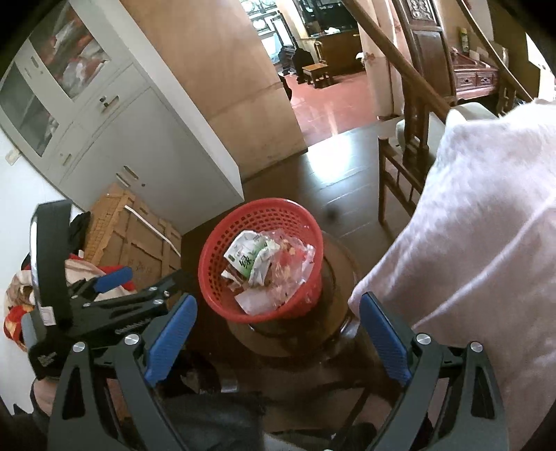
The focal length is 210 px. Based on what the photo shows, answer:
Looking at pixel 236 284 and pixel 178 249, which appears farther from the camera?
pixel 178 249

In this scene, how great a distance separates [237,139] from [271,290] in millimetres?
1221

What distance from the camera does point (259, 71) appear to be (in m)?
0.952

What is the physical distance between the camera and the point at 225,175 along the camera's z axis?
106.5cm

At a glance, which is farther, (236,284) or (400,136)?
(400,136)

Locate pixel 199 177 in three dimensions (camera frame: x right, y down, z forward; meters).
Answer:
(-0.407, -0.302, 1.011)

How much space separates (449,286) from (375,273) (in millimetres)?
111

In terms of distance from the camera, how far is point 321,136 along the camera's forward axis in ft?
5.138

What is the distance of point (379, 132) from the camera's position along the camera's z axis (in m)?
1.263

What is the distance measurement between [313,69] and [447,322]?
3130 mm

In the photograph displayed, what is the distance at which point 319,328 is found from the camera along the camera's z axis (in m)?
0.396

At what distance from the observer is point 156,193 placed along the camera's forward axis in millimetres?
985

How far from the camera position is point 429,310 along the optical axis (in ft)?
0.329

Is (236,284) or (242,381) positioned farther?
(242,381)

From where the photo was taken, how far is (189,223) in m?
1.225

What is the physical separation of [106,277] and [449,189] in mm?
307

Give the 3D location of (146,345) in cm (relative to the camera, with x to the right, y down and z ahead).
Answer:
(-5.2, 4.3, 6.4)

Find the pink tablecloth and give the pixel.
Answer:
(487,226)
